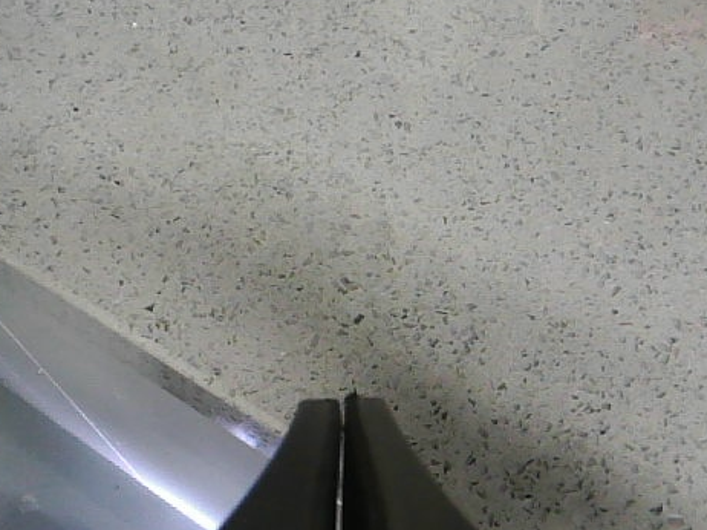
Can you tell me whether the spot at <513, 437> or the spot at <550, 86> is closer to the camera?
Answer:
The spot at <513, 437>.
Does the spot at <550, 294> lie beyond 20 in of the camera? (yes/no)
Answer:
No.
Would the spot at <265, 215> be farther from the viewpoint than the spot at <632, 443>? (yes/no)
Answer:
Yes.
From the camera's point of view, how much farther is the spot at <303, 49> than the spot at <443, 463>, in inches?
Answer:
About 3.2 in.
